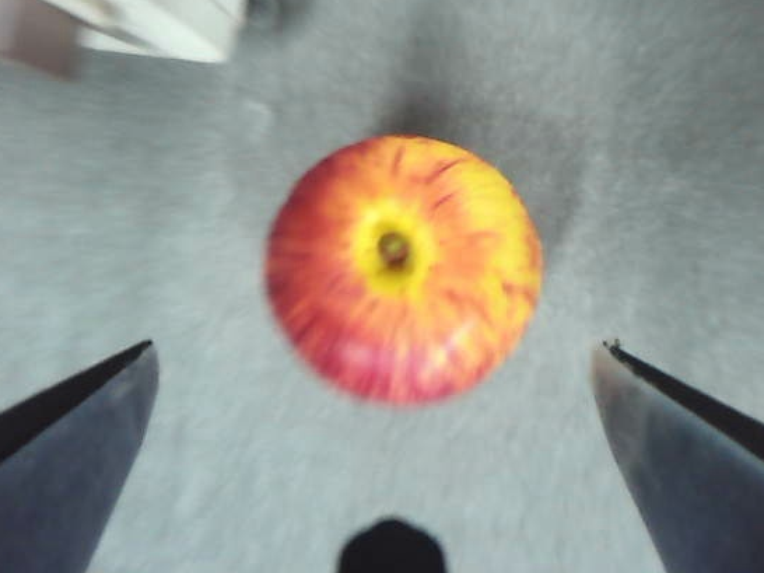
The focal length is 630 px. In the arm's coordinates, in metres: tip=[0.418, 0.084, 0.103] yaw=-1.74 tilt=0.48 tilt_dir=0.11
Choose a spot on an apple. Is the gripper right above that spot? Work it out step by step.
Apple: at (405, 262)
Spot straight below the gripper: (393, 350)
Offset right in the picture ≈ 0.002 m
Offset up in the picture ≈ 0.022 m
Picture right, in the arm's axes = (cos(yaw), sin(yaw)) = (cos(-1.74), sin(-1.74)) = (-0.168, -0.986)
Picture up, in the arm's axes = (-sin(yaw), cos(yaw)) = (0.986, -0.168)
Move = offset right * picture right + offset up * picture up = 0.002 * (-0.168, -0.986) + 0.022 * (0.986, -0.168) = (0.021, -0.006) m
Target = tip + move = (0.418, 0.084) + (0.021, -0.006) = (0.439, 0.078) m
Distance to move = sqrt(0.021^2 + (-0.006)^2) = 0.022 m
Lined up (within 0.02 m)? 0.022 >= 0.02, so no
